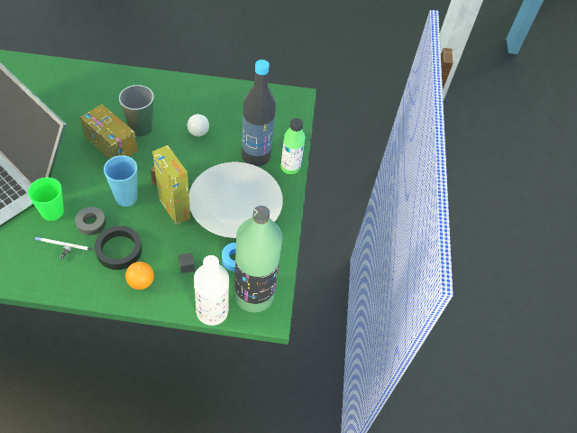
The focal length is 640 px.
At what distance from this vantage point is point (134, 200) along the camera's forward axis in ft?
4.93

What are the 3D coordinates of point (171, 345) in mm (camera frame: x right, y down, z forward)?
(-411, 453, 2233)

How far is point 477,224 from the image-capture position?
2653 millimetres

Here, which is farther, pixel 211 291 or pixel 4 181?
pixel 4 181

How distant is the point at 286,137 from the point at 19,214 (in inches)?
25.61

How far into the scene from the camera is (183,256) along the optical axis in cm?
140.4

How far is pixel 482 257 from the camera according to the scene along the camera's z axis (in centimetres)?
256.1

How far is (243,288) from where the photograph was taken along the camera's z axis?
4.271 feet

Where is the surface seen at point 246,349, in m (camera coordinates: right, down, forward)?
(-0.148, 0.469, 2.249)

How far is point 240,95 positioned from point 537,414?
1473 mm

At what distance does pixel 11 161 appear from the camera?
5.003ft

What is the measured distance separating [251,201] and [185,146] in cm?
24.3

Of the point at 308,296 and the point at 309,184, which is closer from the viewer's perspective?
the point at 308,296

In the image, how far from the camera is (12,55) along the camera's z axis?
1765 mm

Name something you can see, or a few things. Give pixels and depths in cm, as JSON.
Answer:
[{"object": "bottle", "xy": [293, 147], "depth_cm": 152.0}, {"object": "cube", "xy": [187, 262], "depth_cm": 139.5}, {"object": "cup", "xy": [47, 193], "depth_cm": 146.2}, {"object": "box", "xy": [172, 184], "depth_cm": 135.9}]

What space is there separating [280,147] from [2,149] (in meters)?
0.69

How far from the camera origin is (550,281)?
252.4 centimetres

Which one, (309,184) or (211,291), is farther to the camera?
(309,184)
